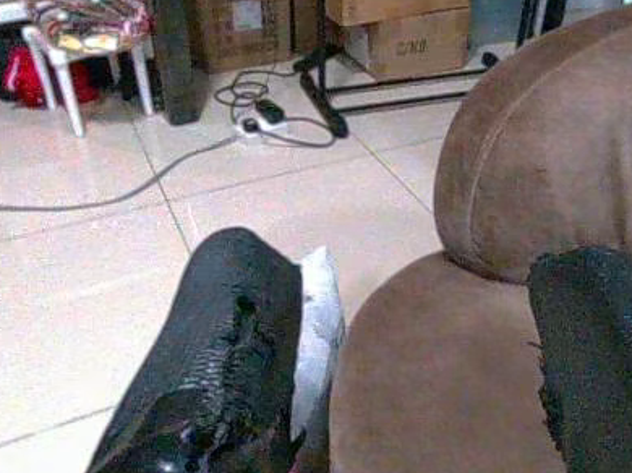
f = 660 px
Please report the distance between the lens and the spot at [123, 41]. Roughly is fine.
171 cm

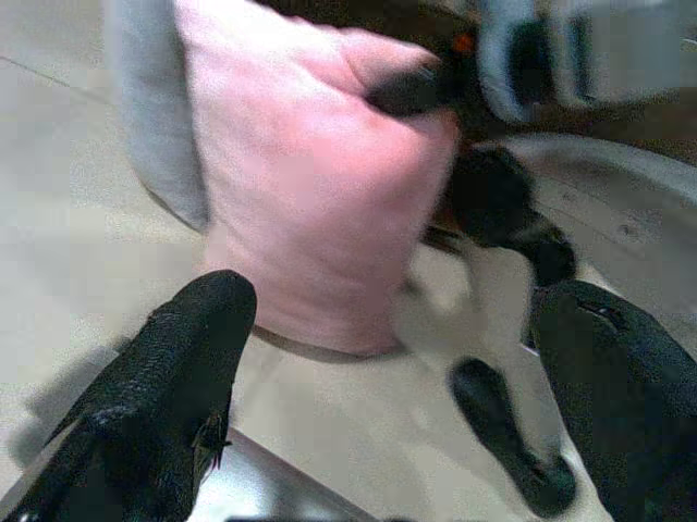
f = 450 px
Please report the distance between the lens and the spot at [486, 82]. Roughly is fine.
31 cm

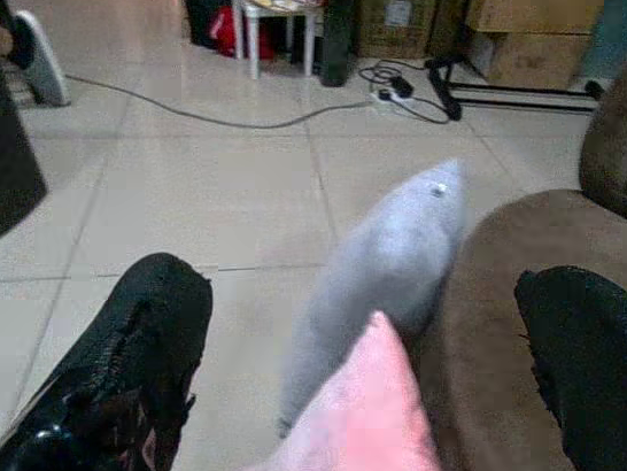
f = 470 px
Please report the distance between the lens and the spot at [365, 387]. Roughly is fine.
41 cm

